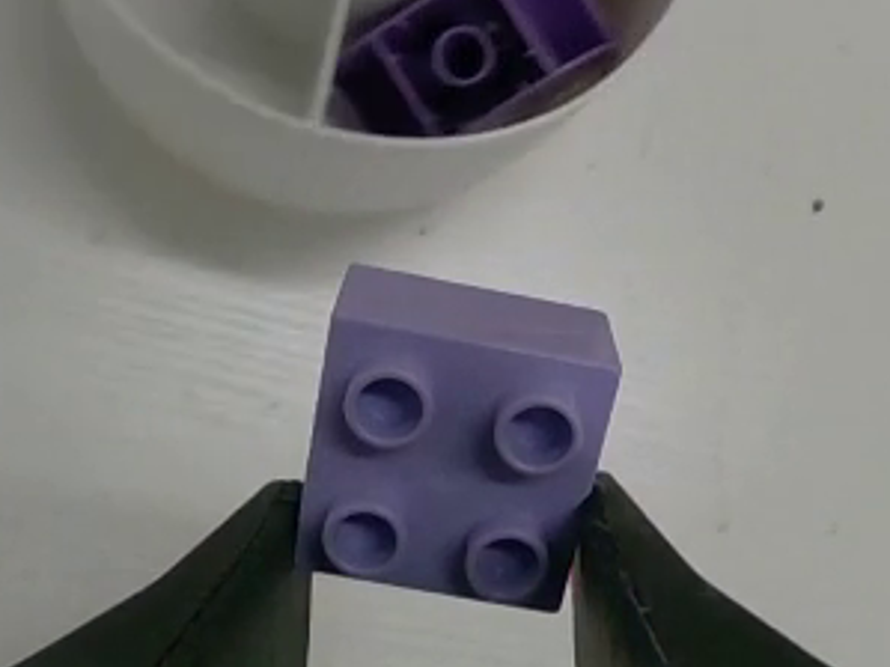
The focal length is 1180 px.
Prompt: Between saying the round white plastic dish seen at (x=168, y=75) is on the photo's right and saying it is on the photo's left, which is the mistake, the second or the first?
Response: The first

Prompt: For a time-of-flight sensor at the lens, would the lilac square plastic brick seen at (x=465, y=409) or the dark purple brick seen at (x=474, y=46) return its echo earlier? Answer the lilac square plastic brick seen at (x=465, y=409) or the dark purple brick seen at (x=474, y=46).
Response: The lilac square plastic brick

